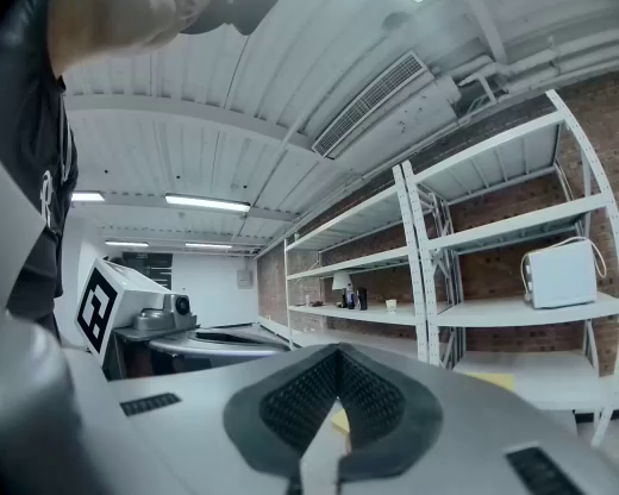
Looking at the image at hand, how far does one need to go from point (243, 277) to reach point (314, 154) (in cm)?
569.7

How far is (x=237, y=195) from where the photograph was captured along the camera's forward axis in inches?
122.94

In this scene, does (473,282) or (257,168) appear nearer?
(473,282)

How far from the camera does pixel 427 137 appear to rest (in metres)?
1.34

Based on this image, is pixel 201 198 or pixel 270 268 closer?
pixel 201 198

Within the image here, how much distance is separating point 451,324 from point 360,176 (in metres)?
1.90

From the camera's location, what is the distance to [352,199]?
248.0 centimetres

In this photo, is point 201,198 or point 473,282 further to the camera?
point 201,198

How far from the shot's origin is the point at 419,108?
1091 mm

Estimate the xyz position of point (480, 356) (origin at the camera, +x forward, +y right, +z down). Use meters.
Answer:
(0.805, 1.197, 0.782)

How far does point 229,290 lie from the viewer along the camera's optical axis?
6.20 meters

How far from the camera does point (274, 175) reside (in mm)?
2632

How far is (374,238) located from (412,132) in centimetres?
119.9

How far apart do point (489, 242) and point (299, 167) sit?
236.6 cm

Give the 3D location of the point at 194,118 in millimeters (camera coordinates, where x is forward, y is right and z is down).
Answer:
(1341, -1066, -1158)

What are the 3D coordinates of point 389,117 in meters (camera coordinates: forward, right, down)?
(1.235, 0.631, -1.108)

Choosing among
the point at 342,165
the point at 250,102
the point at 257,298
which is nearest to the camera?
the point at 250,102

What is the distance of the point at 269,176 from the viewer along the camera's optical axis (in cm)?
264.9

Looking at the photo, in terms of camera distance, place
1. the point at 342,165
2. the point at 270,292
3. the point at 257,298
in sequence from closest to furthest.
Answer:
1. the point at 342,165
2. the point at 270,292
3. the point at 257,298

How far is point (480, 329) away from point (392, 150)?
6.093 feet

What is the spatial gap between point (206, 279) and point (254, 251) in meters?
1.92

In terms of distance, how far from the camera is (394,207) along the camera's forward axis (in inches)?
54.38

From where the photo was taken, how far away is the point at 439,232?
1.28 meters
